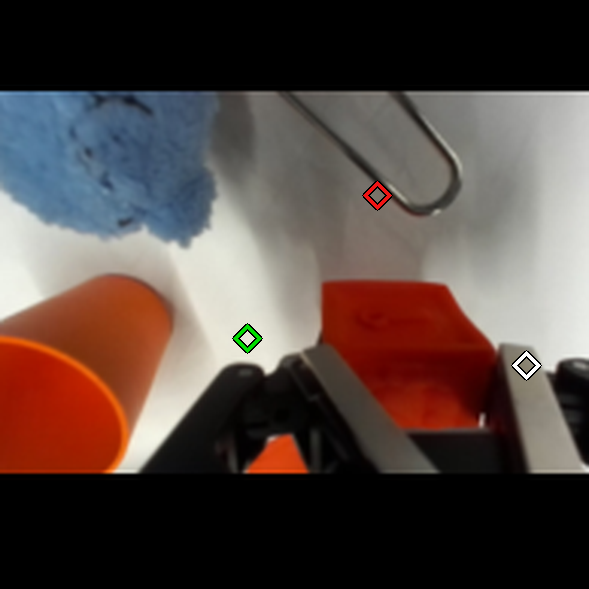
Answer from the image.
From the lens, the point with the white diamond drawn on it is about 3.8 inches away.
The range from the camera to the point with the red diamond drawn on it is 6.9 inches.
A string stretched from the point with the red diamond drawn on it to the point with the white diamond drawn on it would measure 4.2 inches.
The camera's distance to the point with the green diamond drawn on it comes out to 8.5 inches.
